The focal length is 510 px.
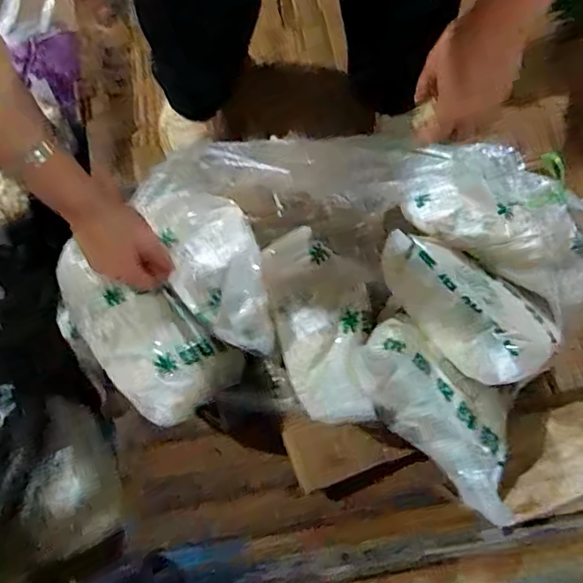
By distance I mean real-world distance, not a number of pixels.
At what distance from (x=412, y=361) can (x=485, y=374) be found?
79mm

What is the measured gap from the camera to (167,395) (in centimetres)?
60.8

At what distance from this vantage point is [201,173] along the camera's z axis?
64.1 centimetres

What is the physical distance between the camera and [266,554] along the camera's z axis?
674mm

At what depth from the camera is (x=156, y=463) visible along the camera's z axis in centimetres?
72.8

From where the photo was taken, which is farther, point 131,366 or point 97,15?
point 97,15

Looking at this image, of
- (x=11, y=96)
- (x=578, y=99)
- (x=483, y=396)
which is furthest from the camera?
(x=578, y=99)

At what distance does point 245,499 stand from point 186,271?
1.121ft

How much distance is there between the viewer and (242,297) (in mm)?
598

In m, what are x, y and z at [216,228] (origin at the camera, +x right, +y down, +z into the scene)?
(-0.096, -0.081, 0.650)

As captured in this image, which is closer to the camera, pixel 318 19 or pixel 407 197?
pixel 407 197

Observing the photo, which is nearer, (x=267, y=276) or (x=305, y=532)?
(x=267, y=276)

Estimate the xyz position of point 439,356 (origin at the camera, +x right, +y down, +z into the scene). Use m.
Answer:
(0.178, 0.078, 0.608)

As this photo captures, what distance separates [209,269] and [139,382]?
0.16m

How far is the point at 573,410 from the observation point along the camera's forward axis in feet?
2.46

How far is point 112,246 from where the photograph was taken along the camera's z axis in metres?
0.49

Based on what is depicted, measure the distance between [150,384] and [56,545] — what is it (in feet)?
1.92

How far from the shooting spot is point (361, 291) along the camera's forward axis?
25.35 inches

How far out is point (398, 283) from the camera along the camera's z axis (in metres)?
0.63

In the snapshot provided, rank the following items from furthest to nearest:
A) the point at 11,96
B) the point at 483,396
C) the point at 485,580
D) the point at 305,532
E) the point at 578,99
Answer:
the point at 578,99 > the point at 305,532 > the point at 483,396 > the point at 485,580 > the point at 11,96

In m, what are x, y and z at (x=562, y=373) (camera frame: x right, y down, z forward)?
(0.391, 0.118, 0.730)

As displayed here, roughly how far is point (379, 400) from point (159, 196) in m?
0.37

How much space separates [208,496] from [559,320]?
52.9 centimetres
